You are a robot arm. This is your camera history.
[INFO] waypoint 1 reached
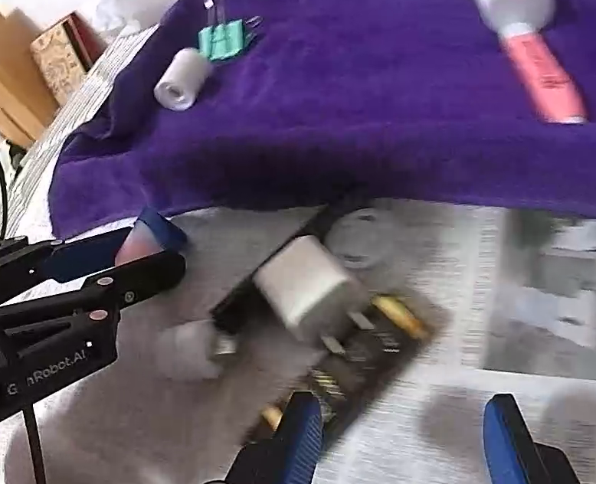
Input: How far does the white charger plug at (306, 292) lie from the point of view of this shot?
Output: 16.0 centimetres
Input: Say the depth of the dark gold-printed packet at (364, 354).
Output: 15.4 centimetres
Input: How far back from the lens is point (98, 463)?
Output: 18.8 centimetres
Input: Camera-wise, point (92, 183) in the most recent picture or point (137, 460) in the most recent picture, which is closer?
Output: Point (137, 460) in the most recent picture
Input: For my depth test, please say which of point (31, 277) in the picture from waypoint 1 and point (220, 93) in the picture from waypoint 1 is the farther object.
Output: Point (220, 93) in the picture from waypoint 1
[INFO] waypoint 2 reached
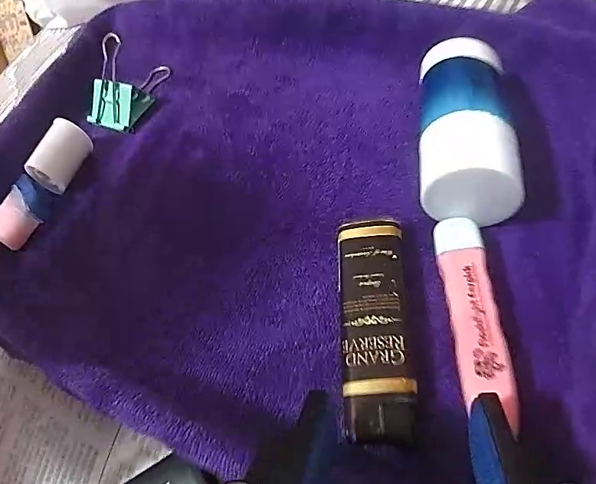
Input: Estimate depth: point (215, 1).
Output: 25.3 centimetres
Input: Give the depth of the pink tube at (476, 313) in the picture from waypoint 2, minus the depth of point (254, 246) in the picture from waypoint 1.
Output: -8.1 centimetres
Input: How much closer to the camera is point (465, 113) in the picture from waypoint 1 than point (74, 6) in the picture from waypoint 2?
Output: 15.4 centimetres
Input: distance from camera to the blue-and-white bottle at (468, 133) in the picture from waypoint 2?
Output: 14.8 centimetres
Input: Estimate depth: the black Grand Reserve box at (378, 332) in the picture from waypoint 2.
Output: 14.5 centimetres
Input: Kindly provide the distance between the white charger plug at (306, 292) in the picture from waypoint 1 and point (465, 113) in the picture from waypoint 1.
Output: 11.2 centimetres
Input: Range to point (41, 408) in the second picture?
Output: 18.3 centimetres
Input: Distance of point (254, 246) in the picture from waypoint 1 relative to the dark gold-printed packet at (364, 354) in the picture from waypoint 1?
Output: 8.5 centimetres
